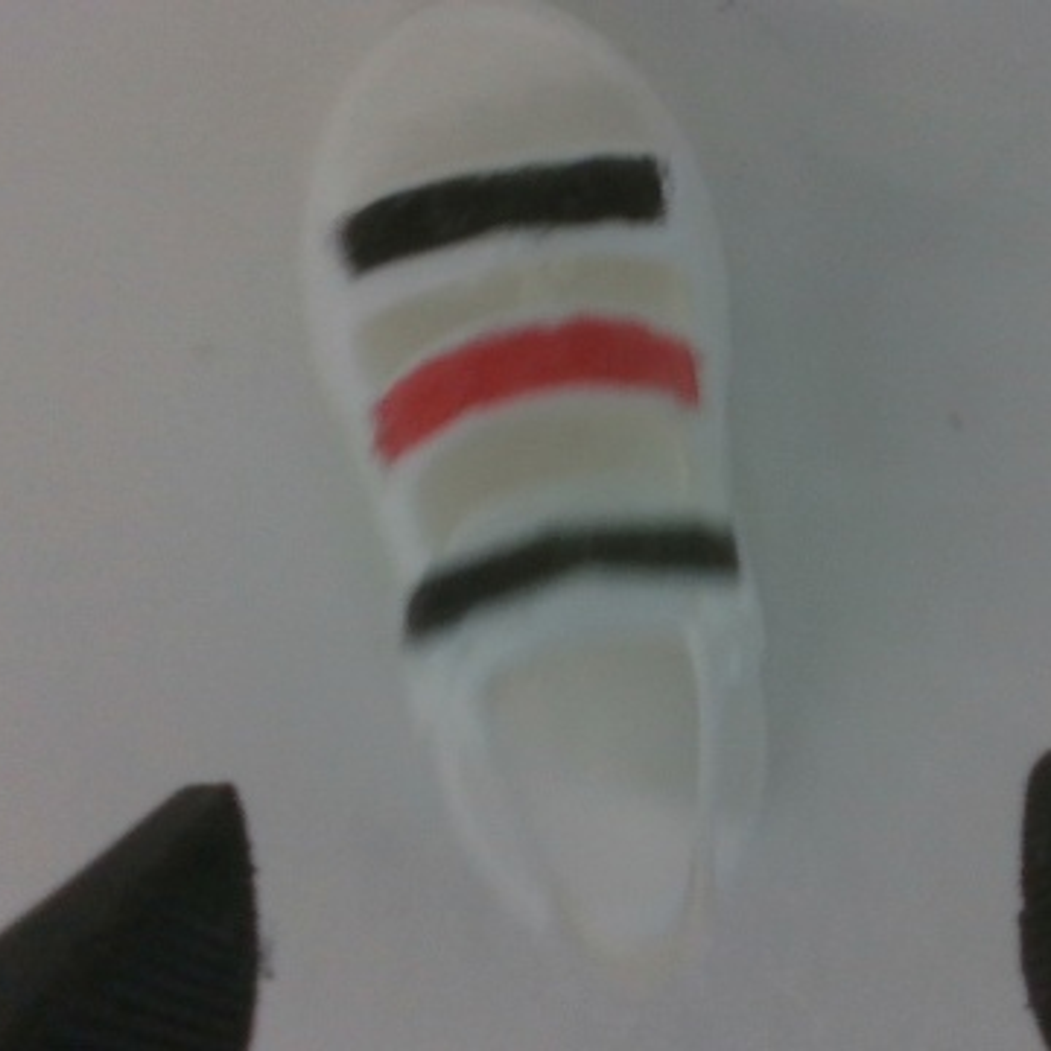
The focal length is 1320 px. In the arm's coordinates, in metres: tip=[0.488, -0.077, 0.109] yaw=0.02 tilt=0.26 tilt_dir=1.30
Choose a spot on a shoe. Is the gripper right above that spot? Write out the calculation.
Shoe: pixel (541, 497)
Going straight down, the gripper lands at: (613, 690)
Offset right in the image ≈ -0.008 m
Offset up in the image ≈ 0.028 m
Image right, in the arm's axes = (cos(yaw), sin(yaw)) = (cos(0.02), sin(0.02)) = (1.000, 0.020)
Image up, in the arm's axes = (-sin(yaw), cos(yaw)) = (-0.020, 1.000)
Move = offset right × image right + offset up × image up = -0.008 × (1.000, 0.020) + 0.028 × (-0.020, 1.000) = (-0.009, 0.028) m
Goal = tip + move = (0.488, -0.077) + (-0.009, 0.028) = (0.479, -0.049) m
Distance to move = √((-0.009)² + 0.028²) = 0.029 m
Lined up (within 0.02 m)? 0.029 ≥ 0.02, so no
